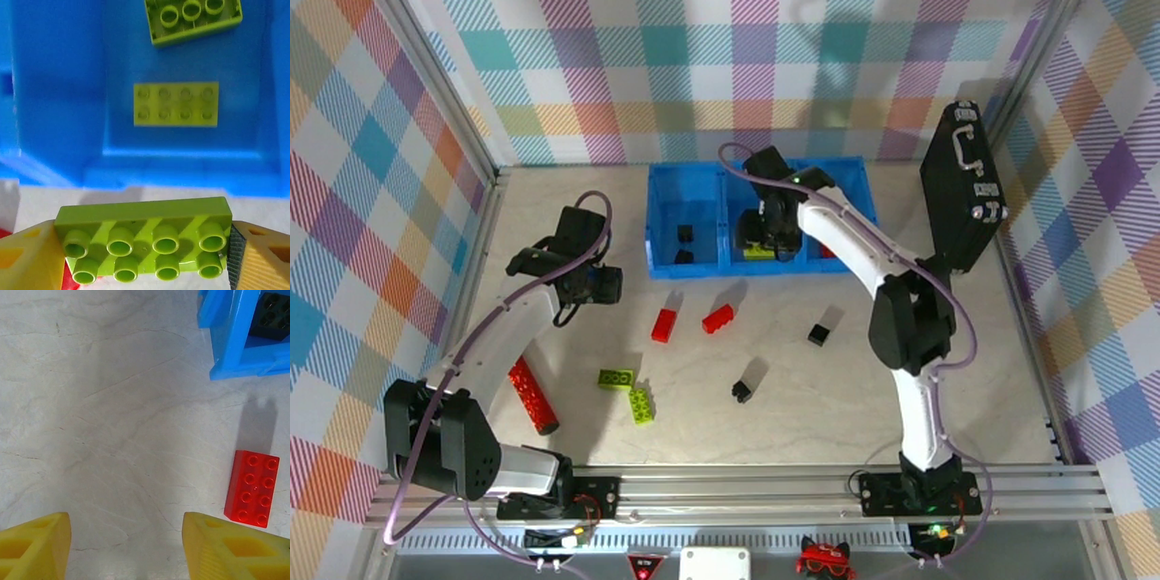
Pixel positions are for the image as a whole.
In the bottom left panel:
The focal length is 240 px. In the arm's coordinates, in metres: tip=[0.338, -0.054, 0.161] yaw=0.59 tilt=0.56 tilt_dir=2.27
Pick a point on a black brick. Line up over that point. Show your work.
Black brick: at (275, 315)
Spot straight below the gripper: (135, 486)
Error right in the image ≈ 0.128 m
Error up in the image ≈ 0.151 m
Image right, in the arm's axes = (cos(yaw), sin(yaw)) = (cos(0.59), sin(0.59)) = (0.831, 0.556)
Image up, in the arm's axes = (-sin(yaw), cos(yaw)) = (-0.556, 0.831)
Move = error right × image right + error up × image up = 0.128 × (0.831, 0.556) + 0.151 × (-0.556, 0.831) = (0.022, 0.197) m
Target = tip + move = (0.338, -0.054) + (0.022, 0.197) = (0.360, 0.143) m
Distance to move = √(0.022² + 0.197²) = 0.198 m
Lined up to begin with (within 0.02 m)? 0.198 ≥ 0.02, so no
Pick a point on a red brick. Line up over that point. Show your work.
Red brick: at (252, 487)
Spot straight below the gripper: (135, 486)
Error right in the image ≈ 0.102 m
Error up in the image ≈ 0.000 m
Image right, in the arm's axes = (cos(yaw), sin(yaw)) = (cos(0.59), sin(0.59)) = (0.831, 0.556)
Image up, in the arm's axes = (-sin(yaw), cos(yaw)) = (-0.556, 0.831)
Move = error right × image right + error up × image up = 0.102 × (0.831, 0.556) + 0.000 × (-0.556, 0.831) = (0.085, 0.057) m
Target = tip + move = (0.338, -0.054) + (0.085, 0.057) = (0.423, 0.003) m
Distance to move = √(0.085² + 0.057²) = 0.102 m
Lined up to begin with (within 0.02 m)? 0.102 ≥ 0.02, so no
